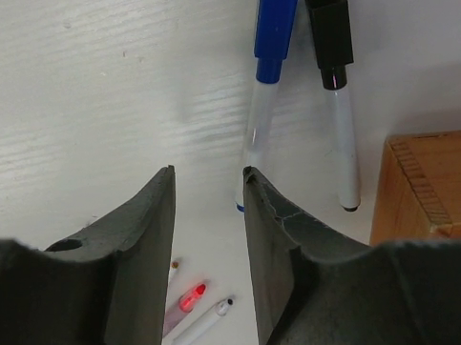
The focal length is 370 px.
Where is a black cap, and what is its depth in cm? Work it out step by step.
Position in the image: (326, 8)
Opposite edges: (314, 43), (351, 36)
Apparent size = sqrt((351 - 314)**2 + (43 - 36)**2) = 38 px
Real size ~ 1.2 cm
Depth = focal length * real size / apparent size = 370 * 1.2 / 38 = 11.7 cm
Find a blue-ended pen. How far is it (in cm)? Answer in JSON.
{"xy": [278, 1], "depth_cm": 11.7}
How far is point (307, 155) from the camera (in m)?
0.168
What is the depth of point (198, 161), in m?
0.173
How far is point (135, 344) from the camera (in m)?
0.077
